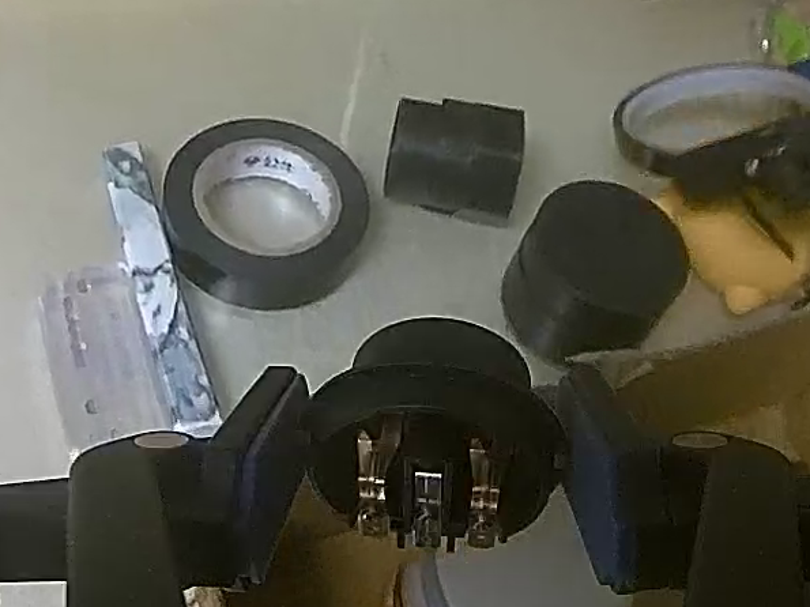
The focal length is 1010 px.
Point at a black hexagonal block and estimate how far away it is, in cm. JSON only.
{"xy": [458, 157], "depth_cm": 35.6}
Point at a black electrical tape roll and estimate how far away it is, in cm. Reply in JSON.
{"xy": [267, 211], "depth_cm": 36.2}
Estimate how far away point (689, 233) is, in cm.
37.4
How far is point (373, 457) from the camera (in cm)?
13.6
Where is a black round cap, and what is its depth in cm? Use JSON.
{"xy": [594, 266], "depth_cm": 33.1}
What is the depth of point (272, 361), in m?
0.326
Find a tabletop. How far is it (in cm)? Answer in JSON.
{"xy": [8, 89], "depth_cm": 36.9}
